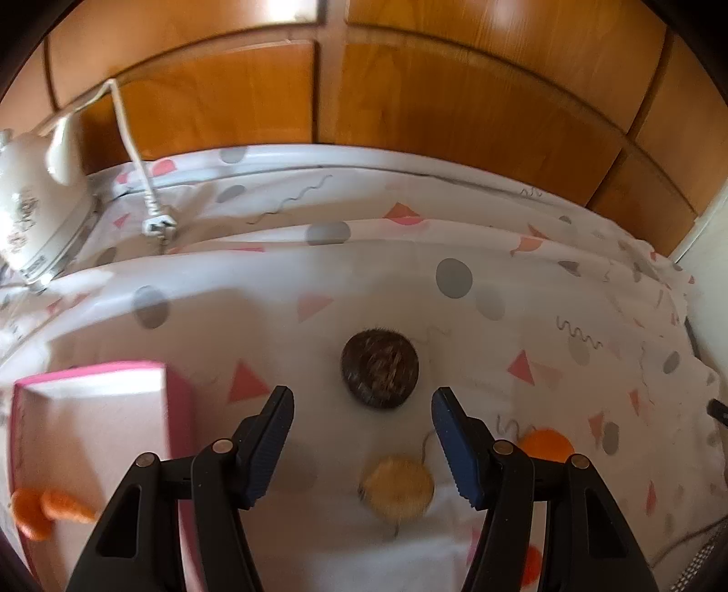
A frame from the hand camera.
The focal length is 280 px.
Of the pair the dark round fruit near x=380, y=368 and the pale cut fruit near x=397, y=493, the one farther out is the dark round fruit.
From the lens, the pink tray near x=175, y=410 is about 11.2 centimeters away.
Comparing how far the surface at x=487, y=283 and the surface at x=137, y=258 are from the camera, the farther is the surface at x=487, y=283.
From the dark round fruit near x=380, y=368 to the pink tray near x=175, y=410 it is 10.9 centimeters.
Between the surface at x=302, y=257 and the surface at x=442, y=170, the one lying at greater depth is the surface at x=442, y=170.
